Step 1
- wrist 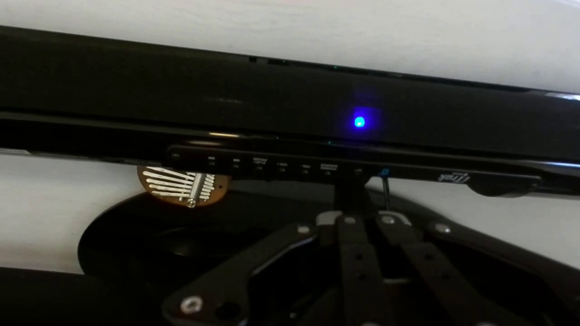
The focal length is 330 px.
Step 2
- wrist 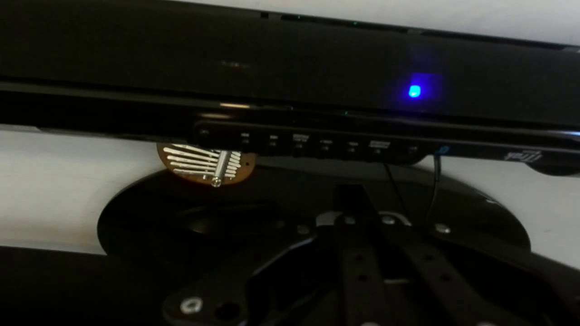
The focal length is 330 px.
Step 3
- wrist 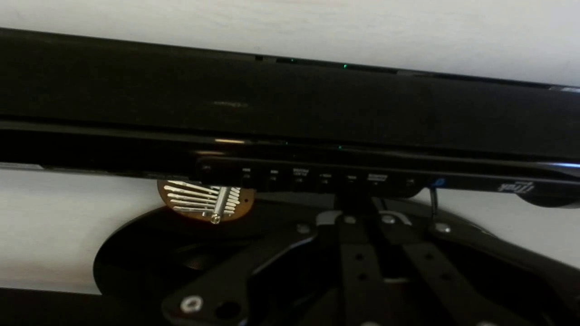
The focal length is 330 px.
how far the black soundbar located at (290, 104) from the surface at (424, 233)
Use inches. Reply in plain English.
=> I get 3.4 in.
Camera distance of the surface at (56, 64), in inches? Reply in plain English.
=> Roughly 6.3 in.
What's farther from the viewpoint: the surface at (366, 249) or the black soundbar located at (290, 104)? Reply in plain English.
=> The black soundbar located at (290, 104), it's more distant.
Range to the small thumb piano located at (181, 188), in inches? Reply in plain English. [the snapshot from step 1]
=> Maybe 9.9 in.
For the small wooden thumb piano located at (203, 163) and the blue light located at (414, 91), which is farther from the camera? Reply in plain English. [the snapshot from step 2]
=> the small wooden thumb piano
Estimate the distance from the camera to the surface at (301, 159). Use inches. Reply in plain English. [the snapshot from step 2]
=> Estimated at 10.1 in.
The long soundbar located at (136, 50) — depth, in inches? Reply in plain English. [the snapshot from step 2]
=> Roughly 6.0 in.
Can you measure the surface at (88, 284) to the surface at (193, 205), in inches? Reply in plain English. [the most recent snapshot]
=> About 6.4 in, straight-line.
